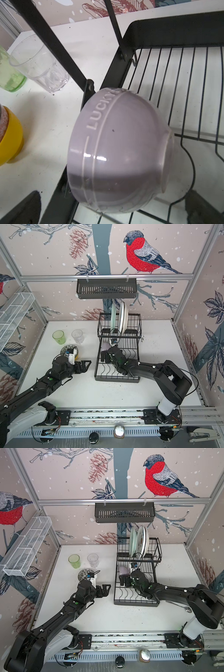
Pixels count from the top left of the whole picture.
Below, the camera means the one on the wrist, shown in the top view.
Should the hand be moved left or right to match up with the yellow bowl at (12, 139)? Left, I think.
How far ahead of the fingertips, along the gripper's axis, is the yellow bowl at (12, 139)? Roughly 14.4 centimeters ahead of the tips.
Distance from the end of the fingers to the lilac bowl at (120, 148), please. Approximately 3.0 centimeters.
